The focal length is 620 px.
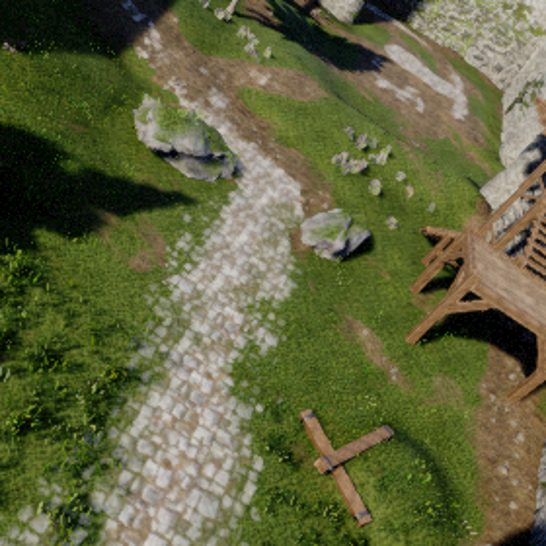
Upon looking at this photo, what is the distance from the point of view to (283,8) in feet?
122

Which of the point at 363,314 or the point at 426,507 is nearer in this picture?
the point at 426,507

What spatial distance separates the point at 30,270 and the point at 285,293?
757cm

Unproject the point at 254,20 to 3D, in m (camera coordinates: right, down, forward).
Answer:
(-1.04, -13.65, 33.42)

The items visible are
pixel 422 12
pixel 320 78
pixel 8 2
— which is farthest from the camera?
pixel 422 12

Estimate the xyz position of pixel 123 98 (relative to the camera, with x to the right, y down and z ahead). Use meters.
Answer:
(-5.31, -6.20, 21.91)

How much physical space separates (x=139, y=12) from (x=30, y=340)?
57.9 ft

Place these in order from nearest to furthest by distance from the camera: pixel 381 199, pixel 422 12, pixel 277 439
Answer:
pixel 277 439, pixel 381 199, pixel 422 12

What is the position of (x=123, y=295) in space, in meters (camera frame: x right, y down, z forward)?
(-3.75, 0.55, 15.56)

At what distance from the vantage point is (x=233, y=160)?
22.3m

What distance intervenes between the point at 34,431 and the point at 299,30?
31.2 m

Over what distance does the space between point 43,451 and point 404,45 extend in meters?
42.4

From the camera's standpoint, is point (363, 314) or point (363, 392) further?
point (363, 314)

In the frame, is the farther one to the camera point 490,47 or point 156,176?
point 490,47

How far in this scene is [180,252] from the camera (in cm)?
1788

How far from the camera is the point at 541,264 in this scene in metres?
23.6

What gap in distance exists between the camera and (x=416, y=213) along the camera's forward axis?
1112 inches

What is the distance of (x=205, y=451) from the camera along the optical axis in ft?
44.8

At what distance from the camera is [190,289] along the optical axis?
17014 millimetres

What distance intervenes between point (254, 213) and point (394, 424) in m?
8.40

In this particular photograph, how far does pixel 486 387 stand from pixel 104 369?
12.8 metres

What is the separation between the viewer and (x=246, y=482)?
13662 mm

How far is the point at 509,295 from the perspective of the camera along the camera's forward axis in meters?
19.3
